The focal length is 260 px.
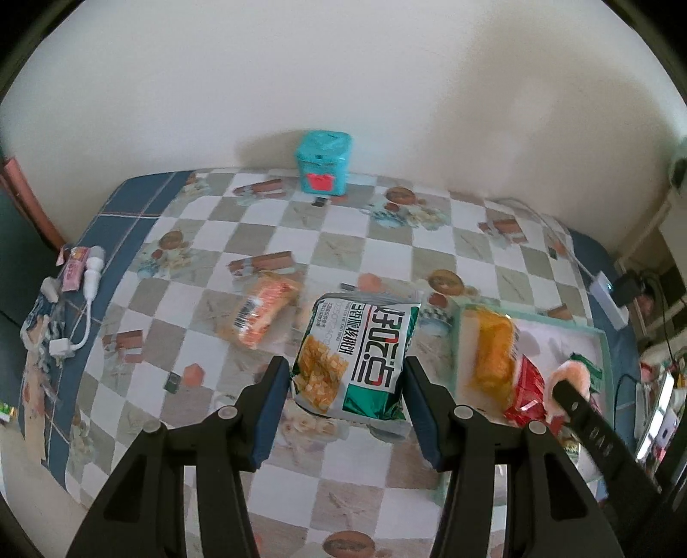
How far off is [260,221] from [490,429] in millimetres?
397

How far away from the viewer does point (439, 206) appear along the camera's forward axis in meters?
0.407

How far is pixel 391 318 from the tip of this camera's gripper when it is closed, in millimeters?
37

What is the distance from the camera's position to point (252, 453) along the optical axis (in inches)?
2.46

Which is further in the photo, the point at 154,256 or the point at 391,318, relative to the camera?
the point at 154,256

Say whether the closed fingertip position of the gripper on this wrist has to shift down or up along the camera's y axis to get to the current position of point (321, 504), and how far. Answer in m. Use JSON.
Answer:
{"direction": "down", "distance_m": 0.176}

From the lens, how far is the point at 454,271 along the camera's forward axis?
344 mm

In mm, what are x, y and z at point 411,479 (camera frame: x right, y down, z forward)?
(71, 190, 217)

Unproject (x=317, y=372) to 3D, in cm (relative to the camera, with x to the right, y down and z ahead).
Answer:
(-1.0, 3.2, 10.6)

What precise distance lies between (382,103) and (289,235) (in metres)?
0.256

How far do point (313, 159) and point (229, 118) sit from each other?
214 mm

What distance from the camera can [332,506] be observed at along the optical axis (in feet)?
0.662

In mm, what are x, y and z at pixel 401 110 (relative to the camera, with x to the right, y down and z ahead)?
(92, -288, 330)

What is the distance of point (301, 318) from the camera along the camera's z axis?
0.307 m

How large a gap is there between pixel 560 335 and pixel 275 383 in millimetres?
402

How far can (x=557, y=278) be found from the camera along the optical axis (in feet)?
1.126

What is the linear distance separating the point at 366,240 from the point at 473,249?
16.7cm

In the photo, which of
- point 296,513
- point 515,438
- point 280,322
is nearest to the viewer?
point 515,438

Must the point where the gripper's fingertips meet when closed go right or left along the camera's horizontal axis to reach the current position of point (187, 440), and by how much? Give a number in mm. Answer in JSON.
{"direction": "left", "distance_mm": 48}

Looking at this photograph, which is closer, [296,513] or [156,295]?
[296,513]

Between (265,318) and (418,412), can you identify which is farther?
(265,318)

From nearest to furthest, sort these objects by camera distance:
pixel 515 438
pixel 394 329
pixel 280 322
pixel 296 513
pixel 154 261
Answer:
pixel 515 438 → pixel 394 329 → pixel 296 513 → pixel 280 322 → pixel 154 261

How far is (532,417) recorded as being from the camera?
0.204m

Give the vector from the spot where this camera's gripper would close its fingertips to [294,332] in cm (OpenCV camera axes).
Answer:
(-5.5, 0.9, 16.7)

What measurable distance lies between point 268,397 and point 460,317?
0.249 metres

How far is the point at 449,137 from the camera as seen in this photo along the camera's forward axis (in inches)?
13.82

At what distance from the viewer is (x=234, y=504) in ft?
0.135
